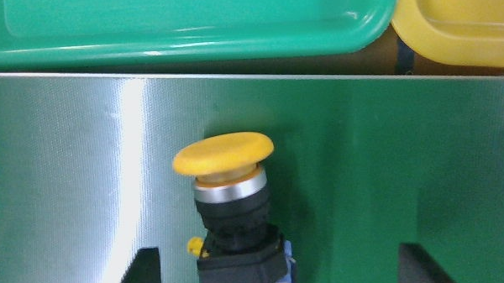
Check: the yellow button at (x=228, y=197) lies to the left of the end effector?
yes
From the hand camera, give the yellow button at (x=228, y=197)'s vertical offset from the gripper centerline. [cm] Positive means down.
-3.1
